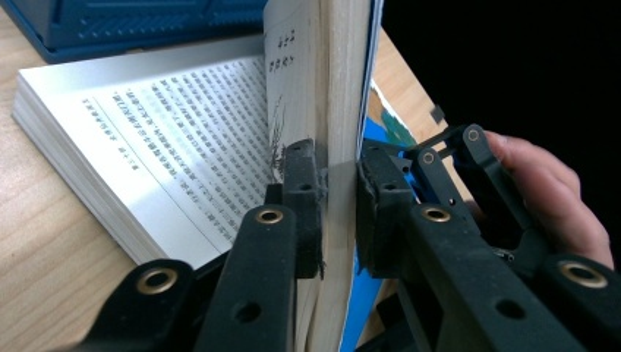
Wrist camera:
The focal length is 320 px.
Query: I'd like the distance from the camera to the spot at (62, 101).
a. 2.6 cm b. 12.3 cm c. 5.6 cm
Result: b. 12.3 cm
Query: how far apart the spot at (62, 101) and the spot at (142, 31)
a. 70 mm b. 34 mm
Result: a. 70 mm
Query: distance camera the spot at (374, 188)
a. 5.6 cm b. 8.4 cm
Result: b. 8.4 cm
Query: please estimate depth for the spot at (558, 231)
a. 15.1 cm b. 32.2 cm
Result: a. 15.1 cm
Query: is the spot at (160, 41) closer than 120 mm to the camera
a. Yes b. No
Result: b. No
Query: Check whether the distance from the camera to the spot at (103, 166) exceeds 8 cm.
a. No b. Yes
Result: b. Yes
